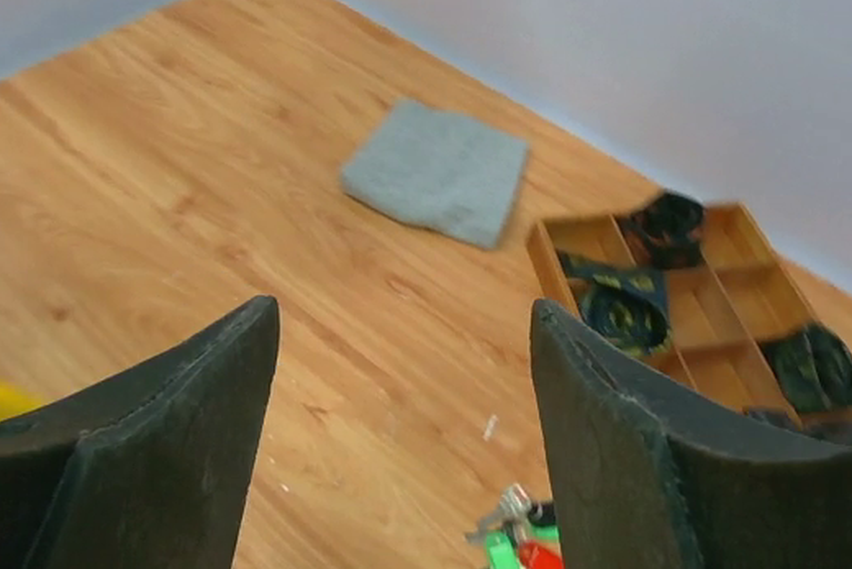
Q1. In gripper-forward terms, how far away is the red key seen at (538, 558) from the tips? Use centimetres. Round it.
A1. 5 centimetres

Q2. The red key seen at (538, 558), relative to the gripper: left side or right side?
A2. Right

